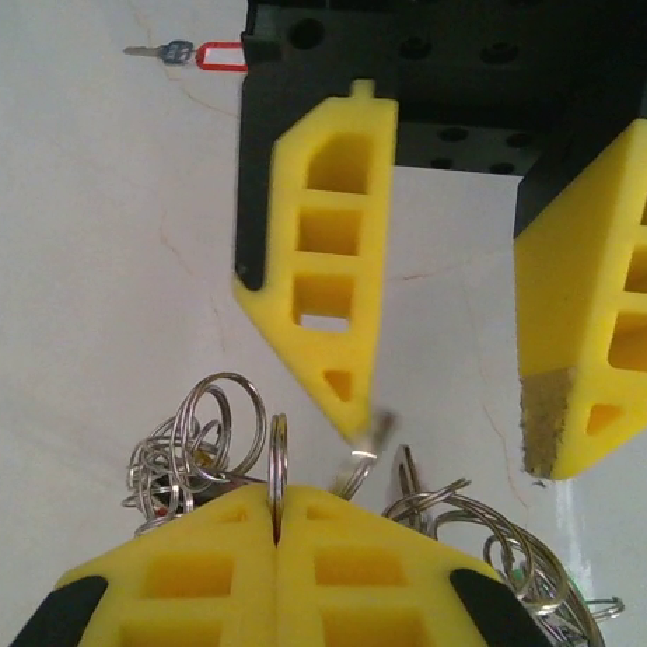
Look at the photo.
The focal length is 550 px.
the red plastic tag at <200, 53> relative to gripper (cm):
left: 5.5; up: 6.7; forward: 37.0
